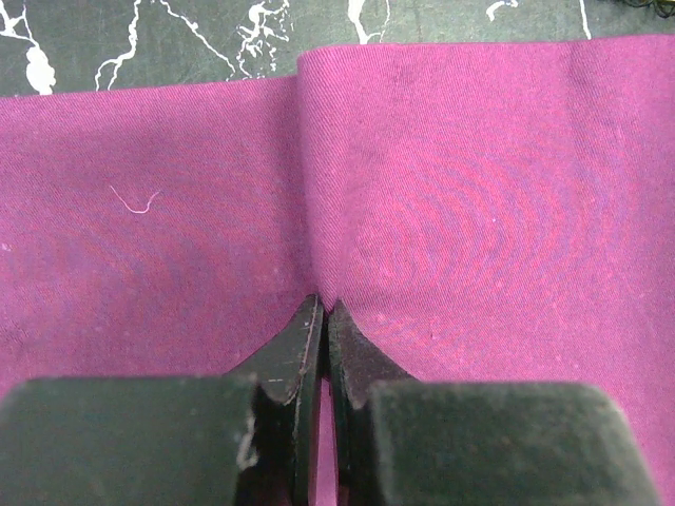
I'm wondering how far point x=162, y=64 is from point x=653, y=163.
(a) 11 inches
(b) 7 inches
(b) 7 inches
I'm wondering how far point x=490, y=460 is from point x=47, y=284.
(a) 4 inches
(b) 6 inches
(b) 6 inches
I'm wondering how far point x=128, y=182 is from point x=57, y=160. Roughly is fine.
1 inch
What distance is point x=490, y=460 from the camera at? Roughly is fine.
1 inch
